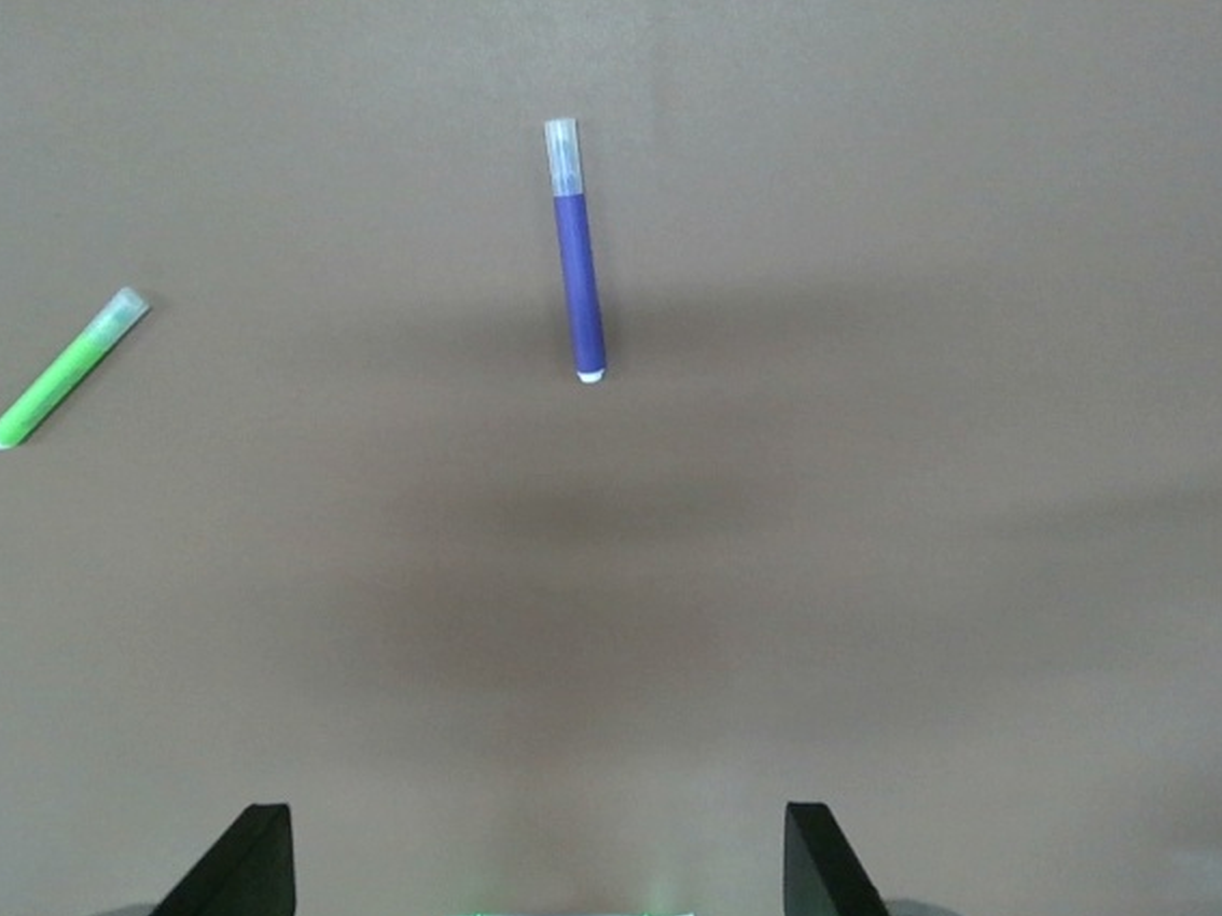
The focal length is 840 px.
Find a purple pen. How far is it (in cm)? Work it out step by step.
Position in the image: (565, 158)
Opposite edges: (559, 119), (592, 382)
Size in pixels = sqrt((592 - 559)^2 + (382 - 119)^2) = 265 px
True size: about 13.1 cm
Distance = focal length * true size / size in pixels = 840 * 13.1 / 265 = 41.5 cm
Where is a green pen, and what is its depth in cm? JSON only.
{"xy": [128, 304], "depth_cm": 45.1}
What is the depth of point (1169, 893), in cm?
60.3
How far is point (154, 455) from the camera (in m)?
0.491
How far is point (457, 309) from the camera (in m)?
0.448
